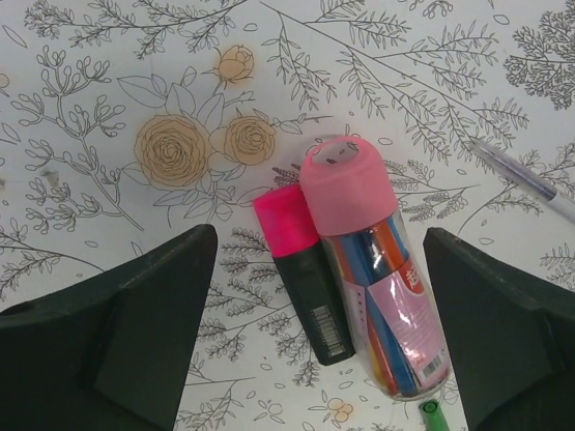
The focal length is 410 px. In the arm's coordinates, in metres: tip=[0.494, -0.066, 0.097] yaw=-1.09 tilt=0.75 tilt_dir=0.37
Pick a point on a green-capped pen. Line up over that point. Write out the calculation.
Green-capped pen: at (431, 410)
Where the gripper would land: (311, 210)
Offset right in the image ≈ 0.077 m
Offset up in the image ≈ -0.133 m
Image right, in the arm's axes = (cos(yaw), sin(yaw)) = (cos(-1.09), sin(-1.09)) = (0.462, -0.887)
Image up, in the arm's axes = (-sin(yaw), cos(yaw)) = (0.887, 0.462)
Move = offset right × image right + offset up × image up = 0.077 × (0.462, -0.887) + (-0.133) × (0.887, 0.462) = (-0.082, -0.130) m
Target = tip + move = (0.494, -0.066) + (-0.082, -0.130) = (0.412, -0.196) m
Distance to move = √((-0.082)² + (-0.130)²) = 0.154 m
Lined up already (within 0.02 m)? 0.154 ≥ 0.02, so no
